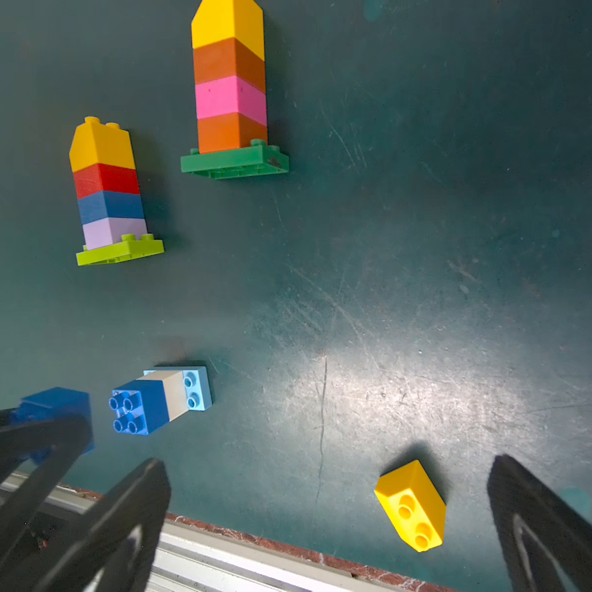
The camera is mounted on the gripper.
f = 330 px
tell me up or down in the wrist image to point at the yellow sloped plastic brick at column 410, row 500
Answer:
Down
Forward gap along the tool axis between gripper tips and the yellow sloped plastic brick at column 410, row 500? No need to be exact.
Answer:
~2 inches
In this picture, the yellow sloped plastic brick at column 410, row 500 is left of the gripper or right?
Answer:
Right
